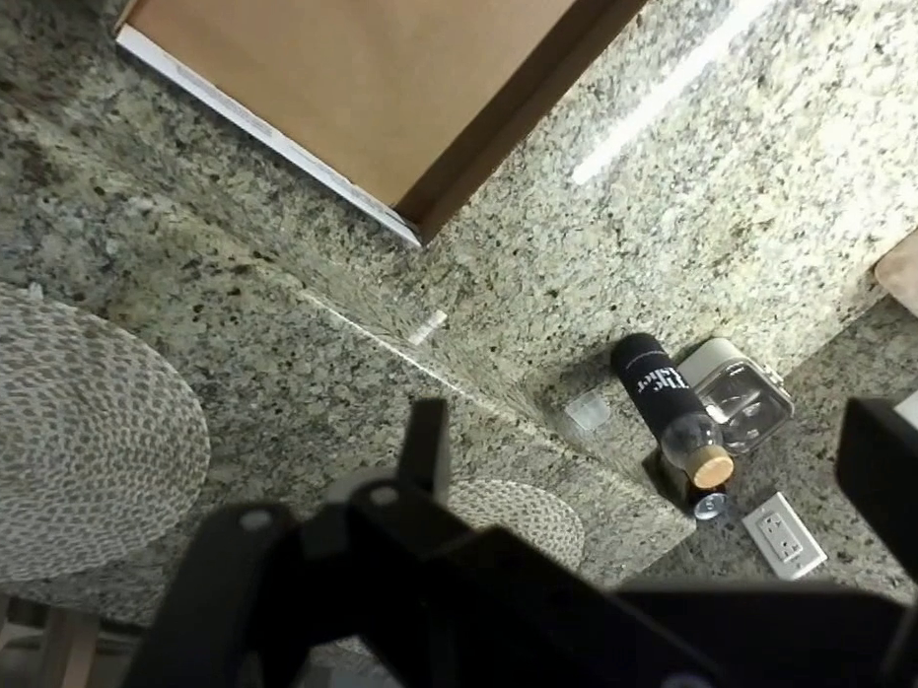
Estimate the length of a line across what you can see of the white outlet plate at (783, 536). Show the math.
True span ~ 7.2 cm
Edges: (761, 554), (804, 524)
Span in pixels = sqrt((804 - 761)**2 + (554 - 524)**2) = 52 px
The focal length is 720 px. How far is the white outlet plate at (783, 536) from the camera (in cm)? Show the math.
Distance = focal length * true span / span in pixels = 720 * 7.2 / 52 = 99.7 cm
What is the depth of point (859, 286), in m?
1.039
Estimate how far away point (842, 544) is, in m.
0.953
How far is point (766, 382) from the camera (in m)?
1.014
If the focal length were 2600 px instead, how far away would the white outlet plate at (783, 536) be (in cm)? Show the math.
Distance = focal length * true span / span in pixels = 2600 * 7.2 / 52 = 360.0 cm
